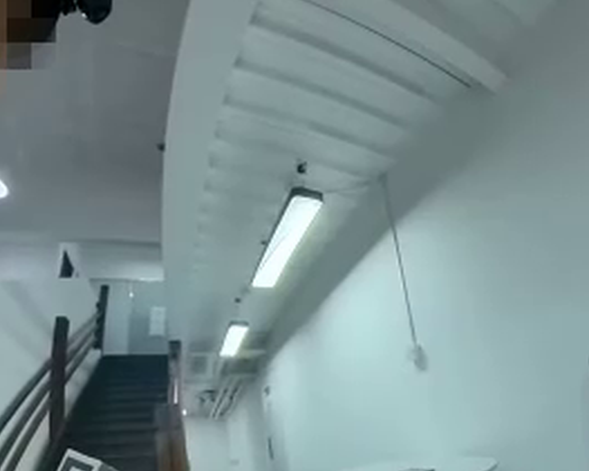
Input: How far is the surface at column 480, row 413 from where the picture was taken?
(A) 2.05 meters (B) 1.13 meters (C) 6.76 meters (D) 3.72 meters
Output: B
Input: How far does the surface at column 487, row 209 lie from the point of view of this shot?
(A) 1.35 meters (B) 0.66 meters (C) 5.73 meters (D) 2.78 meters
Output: A
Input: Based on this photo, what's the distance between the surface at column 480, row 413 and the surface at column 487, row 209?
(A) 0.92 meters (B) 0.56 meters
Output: A
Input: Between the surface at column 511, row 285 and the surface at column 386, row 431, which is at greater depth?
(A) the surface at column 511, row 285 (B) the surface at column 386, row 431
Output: B
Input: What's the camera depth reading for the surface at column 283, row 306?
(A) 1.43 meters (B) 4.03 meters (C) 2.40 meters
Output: B
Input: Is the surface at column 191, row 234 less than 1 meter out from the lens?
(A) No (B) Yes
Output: A
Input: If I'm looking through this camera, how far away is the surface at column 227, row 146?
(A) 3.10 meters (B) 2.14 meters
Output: B
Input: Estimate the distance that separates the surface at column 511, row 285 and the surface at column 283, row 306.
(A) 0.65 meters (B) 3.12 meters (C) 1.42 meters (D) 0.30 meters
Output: B
